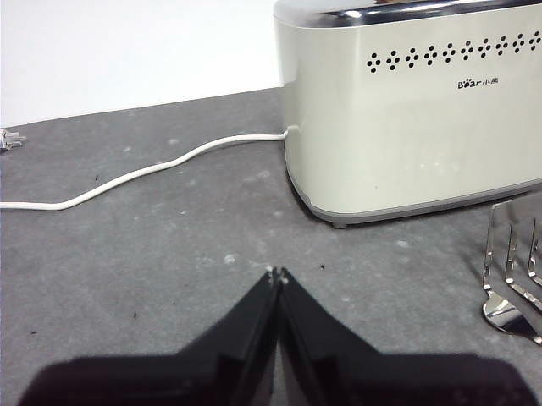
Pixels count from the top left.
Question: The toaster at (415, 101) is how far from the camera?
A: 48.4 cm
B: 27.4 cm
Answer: B

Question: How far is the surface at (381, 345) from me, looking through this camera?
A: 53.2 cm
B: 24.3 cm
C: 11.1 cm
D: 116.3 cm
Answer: B

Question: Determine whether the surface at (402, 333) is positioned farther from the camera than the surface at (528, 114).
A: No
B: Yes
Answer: A

